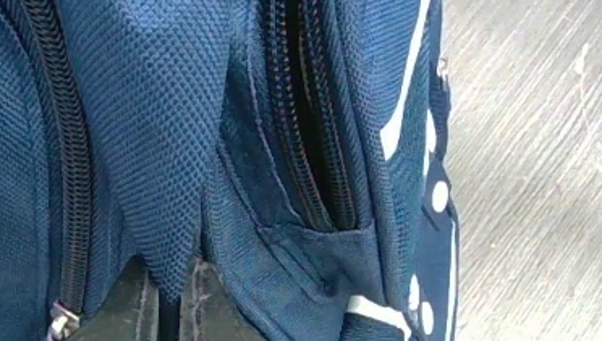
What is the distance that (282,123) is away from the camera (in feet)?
0.456

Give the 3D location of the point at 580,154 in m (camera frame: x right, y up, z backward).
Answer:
(0.190, 0.011, -0.526)

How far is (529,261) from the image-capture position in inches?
19.29

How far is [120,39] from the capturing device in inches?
3.91

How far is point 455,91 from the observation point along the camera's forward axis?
1.767 ft

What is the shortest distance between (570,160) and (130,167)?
466 mm

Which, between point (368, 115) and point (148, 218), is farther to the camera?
point (368, 115)

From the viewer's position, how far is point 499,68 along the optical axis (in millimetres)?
550

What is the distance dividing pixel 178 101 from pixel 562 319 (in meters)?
0.426

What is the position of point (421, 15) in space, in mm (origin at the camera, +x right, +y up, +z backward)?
(25, 33, -157)

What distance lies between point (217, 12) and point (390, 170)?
6.4cm

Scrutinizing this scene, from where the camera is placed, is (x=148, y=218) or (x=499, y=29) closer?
(x=148, y=218)

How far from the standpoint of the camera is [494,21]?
0.567 m

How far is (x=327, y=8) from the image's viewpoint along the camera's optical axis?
0.127 meters

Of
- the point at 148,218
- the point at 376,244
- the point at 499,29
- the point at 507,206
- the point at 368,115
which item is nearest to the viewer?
the point at 148,218

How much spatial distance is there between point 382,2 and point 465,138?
0.393 m

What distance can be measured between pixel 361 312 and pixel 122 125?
0.360 ft

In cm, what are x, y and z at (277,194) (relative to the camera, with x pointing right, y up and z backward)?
(-0.6, -0.5, -15.1)

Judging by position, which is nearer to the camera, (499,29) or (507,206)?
(507,206)

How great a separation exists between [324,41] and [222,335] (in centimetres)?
6.0

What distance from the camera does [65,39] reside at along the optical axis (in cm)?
10.4

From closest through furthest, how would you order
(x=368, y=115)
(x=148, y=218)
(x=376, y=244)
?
(x=148, y=218) → (x=368, y=115) → (x=376, y=244)

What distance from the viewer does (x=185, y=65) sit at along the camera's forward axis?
10.4 centimetres
